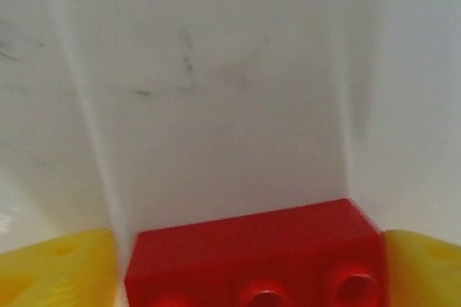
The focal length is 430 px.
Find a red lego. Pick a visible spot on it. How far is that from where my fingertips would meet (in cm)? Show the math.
Where the fingertips would meet: at (248, 250), depth ≈ 9.5 cm
Red lego: at (273, 296), depth ≈ 7.4 cm
Ahead = object depth − fingertip depth = 7.4 − 9.5 = -2.1 cm
Right of the fingertips ≈ 0.4 cm
Down from the fingertips ≈ 0.2 cm
Distance = √(ahead² + right² + down²) = √((-2.1)² + 0.4² + 0.2²) = 2.1 cm
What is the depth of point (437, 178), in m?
0.10
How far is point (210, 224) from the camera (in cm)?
9.2
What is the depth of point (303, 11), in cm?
8.7
